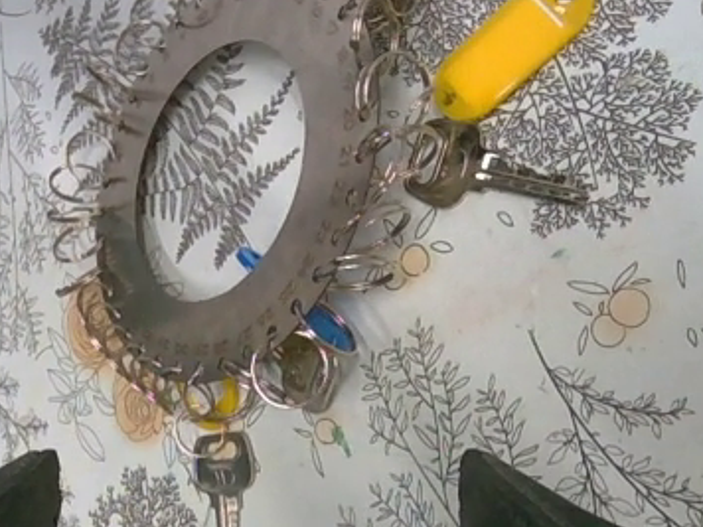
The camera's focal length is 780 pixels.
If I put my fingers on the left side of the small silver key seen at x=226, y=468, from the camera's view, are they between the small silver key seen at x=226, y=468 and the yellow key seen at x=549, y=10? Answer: No
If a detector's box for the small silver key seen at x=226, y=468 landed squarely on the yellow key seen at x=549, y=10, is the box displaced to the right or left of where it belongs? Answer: Right
